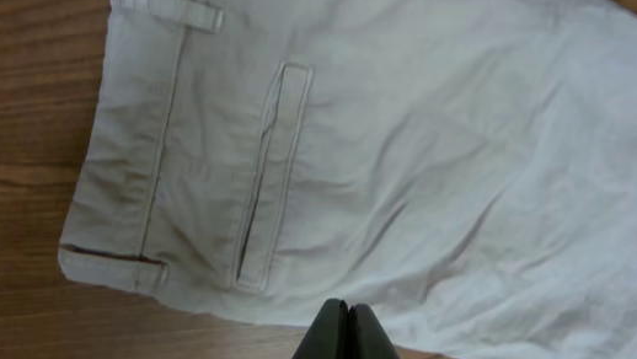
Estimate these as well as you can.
Would you say the surface at (4, 86) is behind the surface at (119, 306), depth-wise, from the camera's view? True or false?
False.
So how far away from us is the surface at (269, 44) in this picture? No need to be exact.
0.25 m.
Distance of the surface at (148, 214) from the lens? No need to be exact.
0.26 m.
What distance separates the surface at (284, 263) from the camera? No need to be exact.
0.27 m.
From the camera, how far is the surface at (353, 101)? No need to be exact.
0.26 m.
